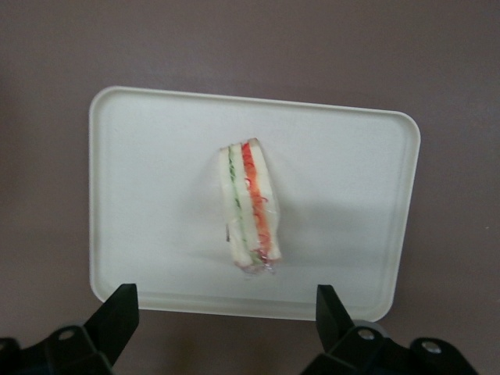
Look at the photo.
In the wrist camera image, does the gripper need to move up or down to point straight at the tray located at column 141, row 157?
up
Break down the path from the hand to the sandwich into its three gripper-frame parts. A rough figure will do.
1 centimeter to the right, 1 centimeter up, 14 centimeters forward
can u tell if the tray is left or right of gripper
left
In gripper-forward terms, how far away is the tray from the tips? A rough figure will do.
21 centimeters
